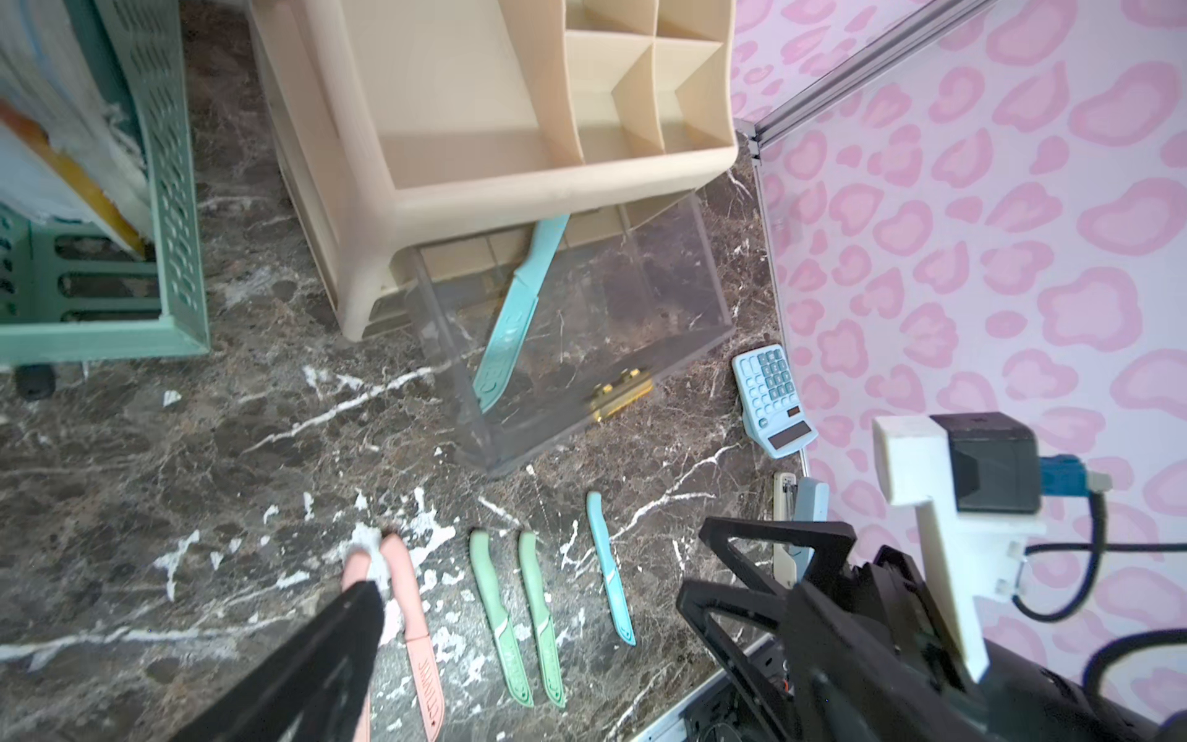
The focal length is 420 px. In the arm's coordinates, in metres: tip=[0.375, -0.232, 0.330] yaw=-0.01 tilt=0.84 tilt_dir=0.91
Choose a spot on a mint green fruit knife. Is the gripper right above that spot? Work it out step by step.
Mint green fruit knife: pixel (533, 580)
Spot straight below the gripper: (374, 488)
Error right in the image ~ 0.149 m
Error up in the image ~ -0.092 m
Image right, in the arm's axes = (cos(yaw), sin(yaw)) = (cos(-0.01), sin(-0.01)) = (1.000, -0.010)
Image up, in the arm's axes = (-sin(yaw), cos(yaw)) = (0.010, 1.000)
Move = error right * image right + error up * image up = 0.149 * (1.000, -0.010) + (-0.092) * (0.010, 1.000) = (0.148, -0.093) m
Target = tip + move = (0.375, -0.232) + (0.148, -0.093) = (0.523, -0.325) m
Distance to move = sqrt(0.148**2 + (-0.093)**2) = 0.175 m
Lined up (within 0.02 m)? 0.175 >= 0.02, so no
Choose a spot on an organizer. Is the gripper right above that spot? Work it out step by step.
Organizer: pixel (463, 117)
Spot straight below the gripper: (374, 488)
Error right in the image ~ -0.009 m, after correcting for the viewing angle (in raw pixels, the point is right of the landing spot)
Error up in the image ~ 0.164 m
Image right, in the arm's axes = (cos(yaw), sin(yaw)) = (cos(-0.01), sin(-0.01)) = (1.000, -0.010)
Image up, in the arm's axes = (-sin(yaw), cos(yaw)) = (0.010, 1.000)
Move = error right * image right + error up * image up = -0.009 * (1.000, -0.010) + 0.164 * (0.010, 1.000) = (-0.007, 0.164) m
Target = tip + move = (0.375, -0.232) + (-0.007, 0.164) = (0.368, -0.068) m
Distance to move = sqrt((-0.007)**2 + 0.164**2) = 0.164 m
Lined up (within 0.02 m)? 0.164 >= 0.02, so no
